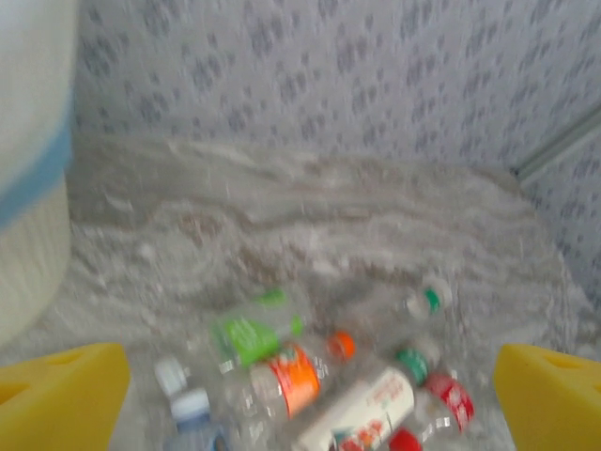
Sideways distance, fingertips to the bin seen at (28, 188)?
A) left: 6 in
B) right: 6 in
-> A)
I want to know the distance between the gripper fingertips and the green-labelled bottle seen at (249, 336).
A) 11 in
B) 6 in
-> A)
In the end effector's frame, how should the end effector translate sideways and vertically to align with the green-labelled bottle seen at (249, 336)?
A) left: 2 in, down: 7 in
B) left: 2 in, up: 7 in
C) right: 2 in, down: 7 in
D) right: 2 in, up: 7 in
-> A)
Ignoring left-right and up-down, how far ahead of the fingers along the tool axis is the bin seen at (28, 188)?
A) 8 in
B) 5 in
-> B)
